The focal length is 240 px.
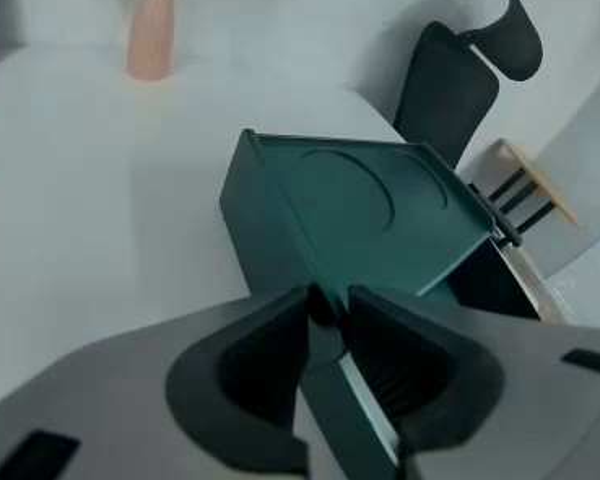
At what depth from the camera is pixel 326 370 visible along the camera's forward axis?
5.51 inches

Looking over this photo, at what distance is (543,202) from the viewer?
1.60m

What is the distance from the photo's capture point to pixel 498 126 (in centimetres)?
122.9

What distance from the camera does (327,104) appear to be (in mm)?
400

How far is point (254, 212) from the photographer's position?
6.06 inches

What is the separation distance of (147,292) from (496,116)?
5.734 feet

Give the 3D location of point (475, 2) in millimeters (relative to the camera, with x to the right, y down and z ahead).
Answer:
(469, -593, 351)

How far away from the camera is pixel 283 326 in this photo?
0.323 ft

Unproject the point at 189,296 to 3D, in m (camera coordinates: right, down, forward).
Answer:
(-0.072, 0.039, 0.160)

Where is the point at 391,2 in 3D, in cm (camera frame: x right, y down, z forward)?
(18.1, -46.2, 31.9)

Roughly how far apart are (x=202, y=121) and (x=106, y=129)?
102 millimetres

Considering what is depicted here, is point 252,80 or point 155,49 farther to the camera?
point 252,80

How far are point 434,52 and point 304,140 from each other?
0.50 meters

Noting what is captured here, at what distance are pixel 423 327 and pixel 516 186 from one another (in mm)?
2549

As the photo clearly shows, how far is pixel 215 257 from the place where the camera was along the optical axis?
0.18m

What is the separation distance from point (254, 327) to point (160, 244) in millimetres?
121

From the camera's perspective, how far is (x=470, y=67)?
0.47 metres

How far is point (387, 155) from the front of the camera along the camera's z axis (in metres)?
0.23

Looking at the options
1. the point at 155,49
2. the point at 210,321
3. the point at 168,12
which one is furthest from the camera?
the point at 155,49

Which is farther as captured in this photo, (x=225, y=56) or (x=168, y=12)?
(x=225, y=56)

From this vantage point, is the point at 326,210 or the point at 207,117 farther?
the point at 207,117

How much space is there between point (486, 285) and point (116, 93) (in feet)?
1.55

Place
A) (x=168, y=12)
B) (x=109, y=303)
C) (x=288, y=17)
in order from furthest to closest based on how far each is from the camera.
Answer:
(x=288, y=17) > (x=168, y=12) > (x=109, y=303)
